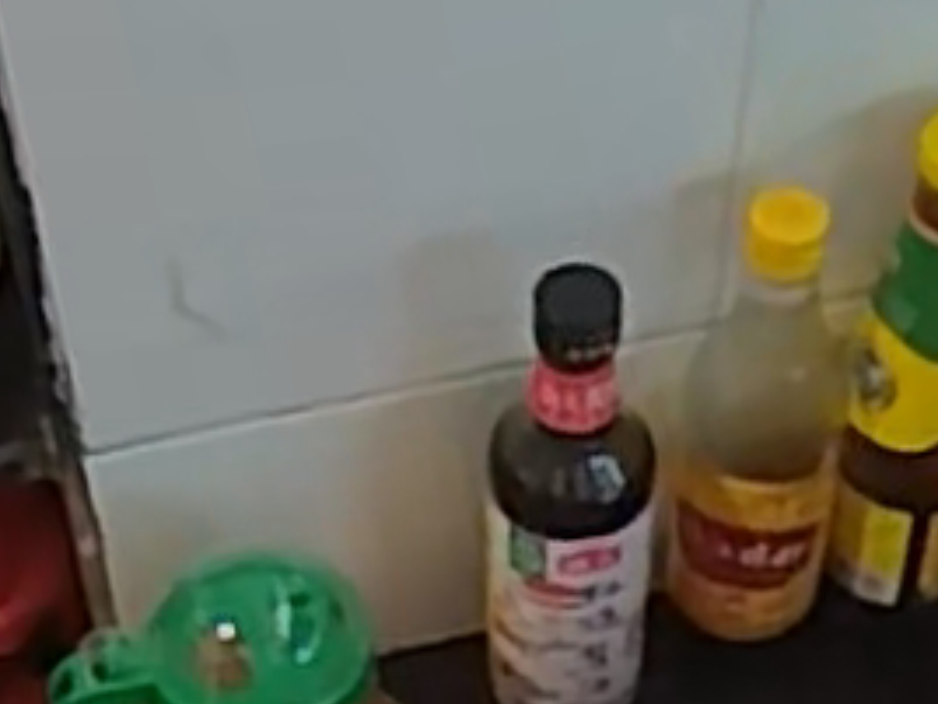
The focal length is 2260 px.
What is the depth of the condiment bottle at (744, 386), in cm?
91.5
